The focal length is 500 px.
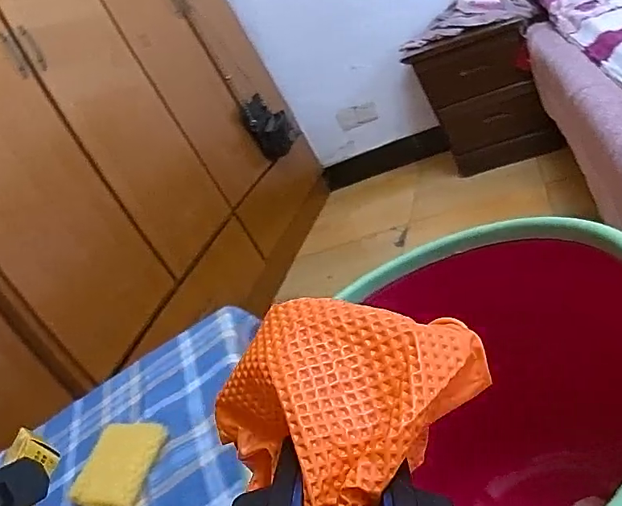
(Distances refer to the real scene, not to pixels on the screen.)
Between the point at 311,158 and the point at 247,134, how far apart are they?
487 millimetres

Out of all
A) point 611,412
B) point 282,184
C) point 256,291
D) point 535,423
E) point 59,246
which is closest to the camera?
point 611,412

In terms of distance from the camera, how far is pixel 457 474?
389mm

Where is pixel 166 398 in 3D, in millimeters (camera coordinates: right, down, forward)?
(-129, 124, 411)

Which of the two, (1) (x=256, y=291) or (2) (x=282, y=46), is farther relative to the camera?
(2) (x=282, y=46)

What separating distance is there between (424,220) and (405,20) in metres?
0.878

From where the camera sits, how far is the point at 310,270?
182.9 cm

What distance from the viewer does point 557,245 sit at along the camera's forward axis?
272 millimetres

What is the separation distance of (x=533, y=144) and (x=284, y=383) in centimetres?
181.2

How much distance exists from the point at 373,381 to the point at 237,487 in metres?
0.209

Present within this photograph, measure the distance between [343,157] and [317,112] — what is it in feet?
0.820

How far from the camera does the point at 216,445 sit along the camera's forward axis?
319 millimetres

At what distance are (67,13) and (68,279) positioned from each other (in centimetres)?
78.0

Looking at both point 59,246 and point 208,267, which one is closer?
point 59,246

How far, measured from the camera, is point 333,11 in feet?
6.386

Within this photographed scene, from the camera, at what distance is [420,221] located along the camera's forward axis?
5.604 feet

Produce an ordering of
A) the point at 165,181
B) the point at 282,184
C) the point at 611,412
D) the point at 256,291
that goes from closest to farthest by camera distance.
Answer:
the point at 611,412, the point at 165,181, the point at 256,291, the point at 282,184

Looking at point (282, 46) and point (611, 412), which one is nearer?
point (611, 412)

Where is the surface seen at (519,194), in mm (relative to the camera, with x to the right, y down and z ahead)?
(675, -206, 1527)

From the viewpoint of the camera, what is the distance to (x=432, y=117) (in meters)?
2.091

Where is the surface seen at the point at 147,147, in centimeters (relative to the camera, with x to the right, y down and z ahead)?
(-46.9, -31.3, 136.2)

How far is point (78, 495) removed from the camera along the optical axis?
0.332 metres

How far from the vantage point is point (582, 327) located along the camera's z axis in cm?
28.4
